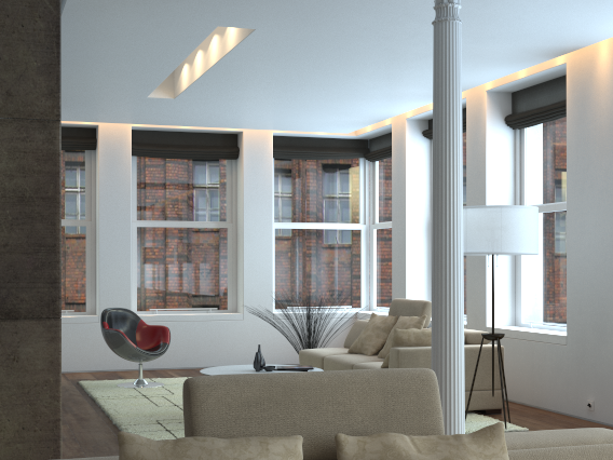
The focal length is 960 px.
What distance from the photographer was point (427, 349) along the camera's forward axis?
315 inches

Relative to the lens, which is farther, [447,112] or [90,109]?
[90,109]

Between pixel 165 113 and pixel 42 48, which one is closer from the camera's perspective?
pixel 42 48

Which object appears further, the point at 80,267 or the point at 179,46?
the point at 80,267

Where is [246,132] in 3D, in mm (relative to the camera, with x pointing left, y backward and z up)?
(765, -12241, 1242)

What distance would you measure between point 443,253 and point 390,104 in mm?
5257

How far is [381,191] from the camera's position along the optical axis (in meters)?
12.8

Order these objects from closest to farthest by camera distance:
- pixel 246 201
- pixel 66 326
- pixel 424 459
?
pixel 424 459 → pixel 66 326 → pixel 246 201

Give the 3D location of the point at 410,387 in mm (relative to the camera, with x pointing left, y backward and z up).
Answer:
(-314, -2885, -475)

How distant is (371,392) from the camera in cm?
284

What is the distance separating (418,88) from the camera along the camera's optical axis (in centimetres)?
936

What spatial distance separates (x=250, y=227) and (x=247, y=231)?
0.23 ft

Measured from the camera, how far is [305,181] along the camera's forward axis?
1287cm

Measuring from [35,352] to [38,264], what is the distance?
1.46 feet

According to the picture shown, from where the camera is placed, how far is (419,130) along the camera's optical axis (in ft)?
37.2

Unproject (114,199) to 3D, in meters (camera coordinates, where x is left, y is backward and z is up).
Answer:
(2.34, -11.66, 0.37)

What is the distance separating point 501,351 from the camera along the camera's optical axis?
301 inches

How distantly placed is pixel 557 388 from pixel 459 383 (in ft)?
11.2

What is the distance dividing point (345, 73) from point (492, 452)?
246 inches

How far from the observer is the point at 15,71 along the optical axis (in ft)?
15.7

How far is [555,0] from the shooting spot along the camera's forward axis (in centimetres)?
636

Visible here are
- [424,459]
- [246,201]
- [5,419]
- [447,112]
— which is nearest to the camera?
[424,459]

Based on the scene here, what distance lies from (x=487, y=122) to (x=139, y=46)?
3.69 m
